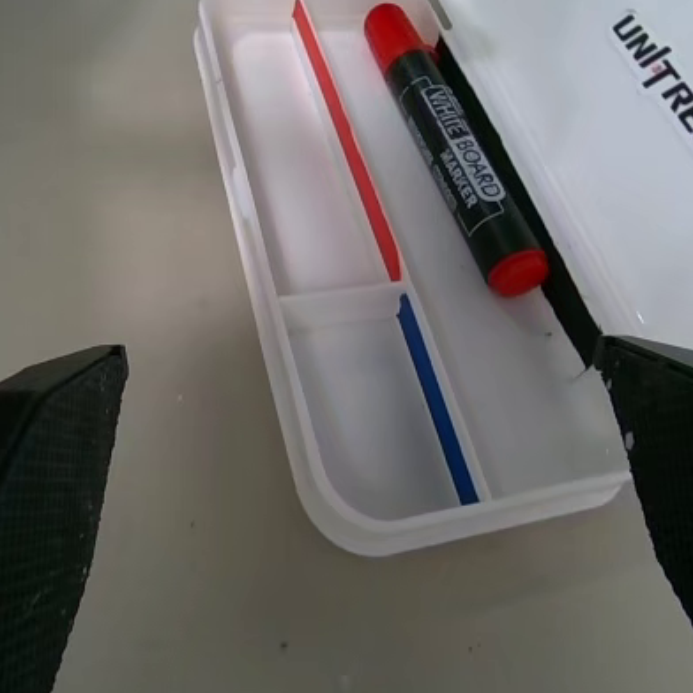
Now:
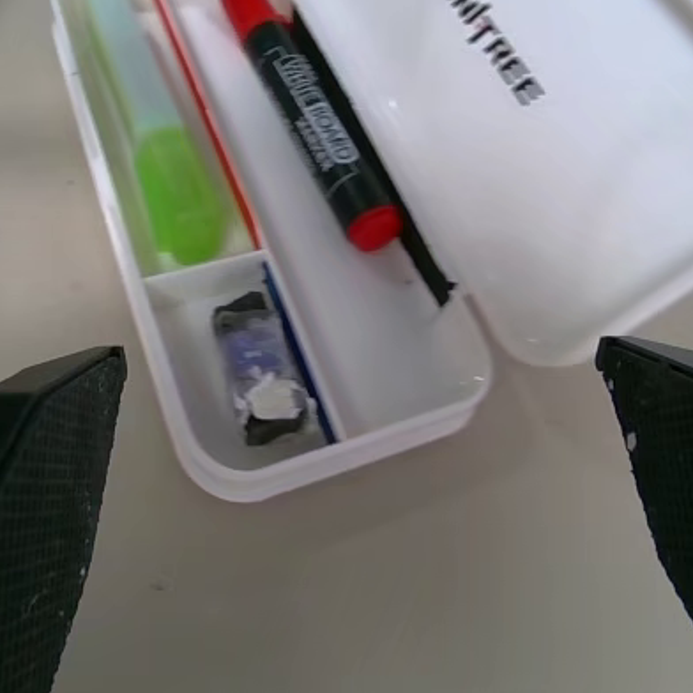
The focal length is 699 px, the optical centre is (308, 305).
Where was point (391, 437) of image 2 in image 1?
[536, 502]
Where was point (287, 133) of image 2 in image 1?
[427, 166]
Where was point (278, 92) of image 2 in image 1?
[420, 123]
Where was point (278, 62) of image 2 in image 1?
[425, 92]
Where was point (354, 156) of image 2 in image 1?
[501, 194]
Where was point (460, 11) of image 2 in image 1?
[635, 53]
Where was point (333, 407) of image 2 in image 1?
[472, 462]
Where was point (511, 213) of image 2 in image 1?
[683, 270]
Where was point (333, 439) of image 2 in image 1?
[472, 497]
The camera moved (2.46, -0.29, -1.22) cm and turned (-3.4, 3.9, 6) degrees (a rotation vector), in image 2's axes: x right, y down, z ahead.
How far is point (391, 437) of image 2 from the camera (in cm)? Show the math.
Same point in image 1: (536, 502)
Lens distortion: small
Without the rotation = (536, 502) rotated by (3.4, -3.9, -6) degrees = (498, 433)
Parallax in x = 498 − 391 = 107 px
Pixels from centre = 498 − 308 = 190 px
Depth = (focal length × move right − pixels from centre × move ahead) ÷ parallax = (699 × 2.46 − 190 × (-1.22)) ÷ 107 = (1719.54 − (-231.8)) ÷ 107 = 1951.34 ÷ 107 = 18.2 cm
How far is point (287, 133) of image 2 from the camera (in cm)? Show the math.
Same point in image 1: (427, 166)
Lens distortion: small
Without the rotation = (427, 166) rotated by (3.4, -3.9, -6) degrees = (363, 114)
Parallax in x = 363 − 287 = 76 px
Pixels from centre = 363 − 308 = 55 px
Depth = (focal length × move right − pixels from centre × move ahead) ÷ parallax = (699 × 2.46 − 55 × (-1.22)) ÷ 76 = (1719.54 − (-67.1)) ÷ 76 = 1786.64 ÷ 76 = 23.5 cm
